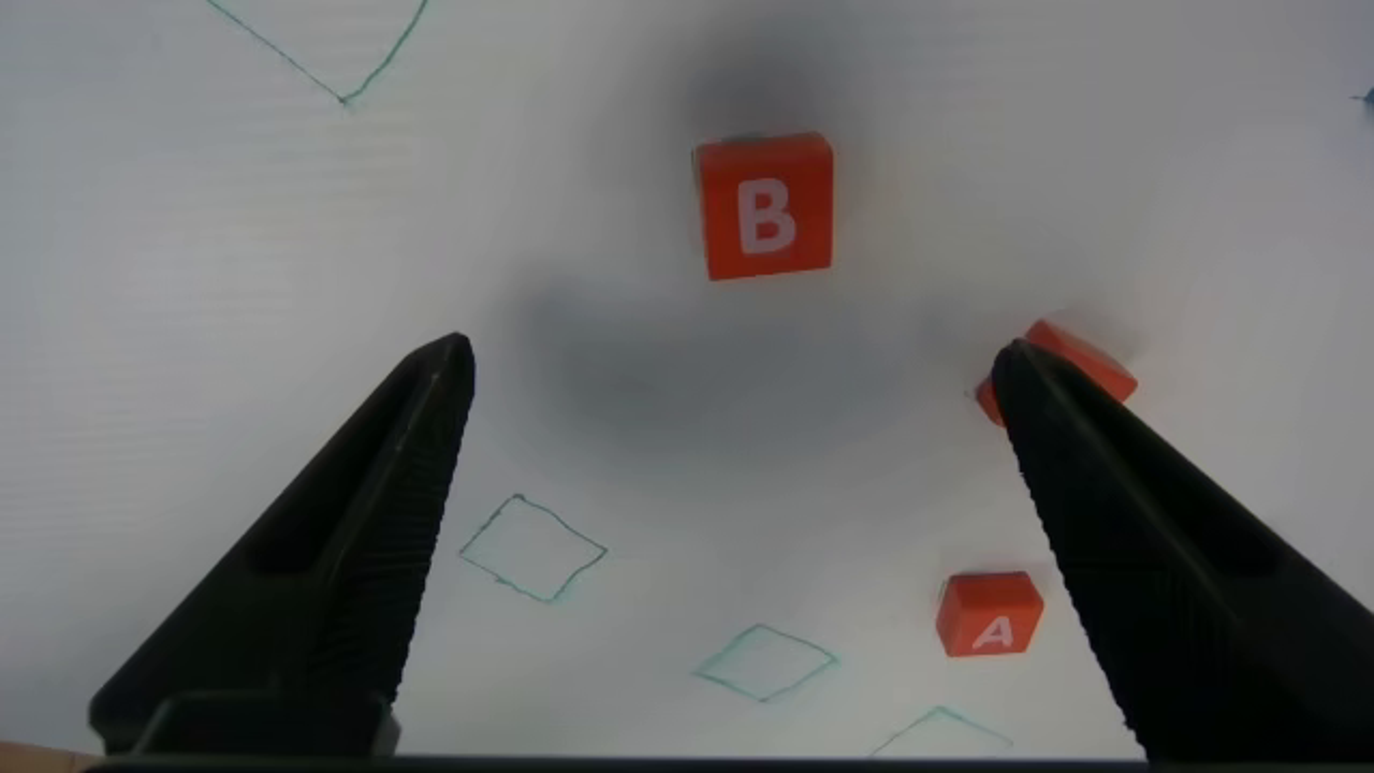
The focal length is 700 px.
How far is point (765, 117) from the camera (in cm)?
16.3
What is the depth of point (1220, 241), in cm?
18.7
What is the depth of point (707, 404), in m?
0.208
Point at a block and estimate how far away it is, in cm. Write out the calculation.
Position in the image: (765, 179)
Endpoints: (761, 137), (775, 274)
Apparent span = √((775 − 761)² + (274 − 137)²) = 138 px
Actual span ≈ 3.1 cm
Depth = focal length × actual span / apparent span = 700 × 3.1 / 138 = 15.7 cm
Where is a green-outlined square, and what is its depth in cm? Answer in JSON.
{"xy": [527, 548], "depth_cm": 23.7}
